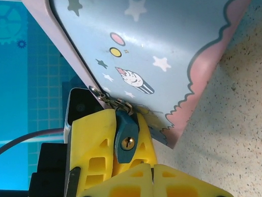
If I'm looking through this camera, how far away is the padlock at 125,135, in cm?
~11 cm
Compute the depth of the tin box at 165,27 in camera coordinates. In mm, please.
~56 mm
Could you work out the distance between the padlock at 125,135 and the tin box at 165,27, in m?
~0.07 m
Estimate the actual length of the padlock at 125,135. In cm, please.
~3 cm
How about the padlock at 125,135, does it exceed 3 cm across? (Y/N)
N
